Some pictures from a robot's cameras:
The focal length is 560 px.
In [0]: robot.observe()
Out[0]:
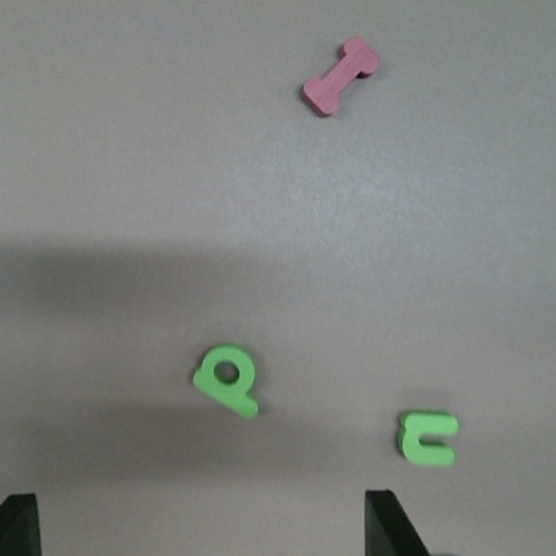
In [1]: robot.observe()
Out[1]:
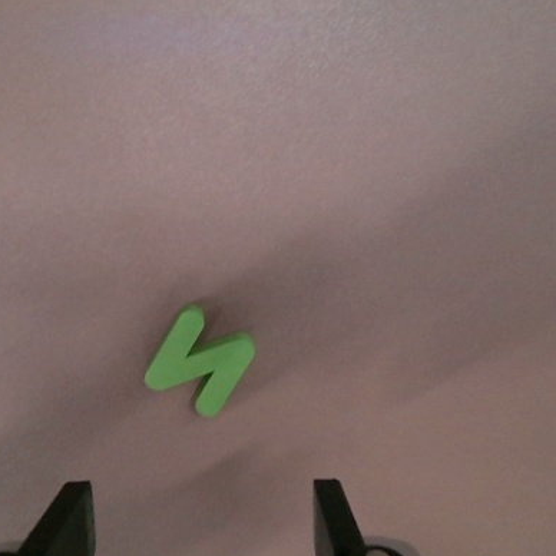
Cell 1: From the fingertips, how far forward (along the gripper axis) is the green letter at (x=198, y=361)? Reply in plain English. Counting only the direction the gripper points, the green letter at (x=198, y=361) is ahead of the jaw tips by 3.4 cm.
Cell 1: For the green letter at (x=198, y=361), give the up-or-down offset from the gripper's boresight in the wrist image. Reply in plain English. The up/down offset of the green letter at (x=198, y=361) from the tool axis, in the gripper's own frame, is 3.4 cm up.
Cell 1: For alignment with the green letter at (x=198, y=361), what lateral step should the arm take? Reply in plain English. Laterally, the green letter at (x=198, y=361) lies away from the gripper tips by 0.3 cm left.
